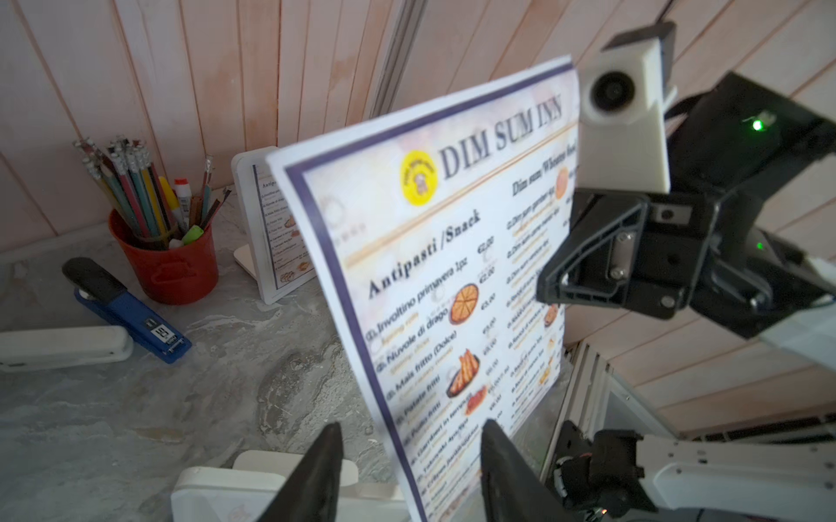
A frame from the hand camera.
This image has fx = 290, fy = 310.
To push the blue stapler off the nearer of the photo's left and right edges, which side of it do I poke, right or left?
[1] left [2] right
[2]

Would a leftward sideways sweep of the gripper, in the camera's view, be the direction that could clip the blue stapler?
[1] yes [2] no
[1]

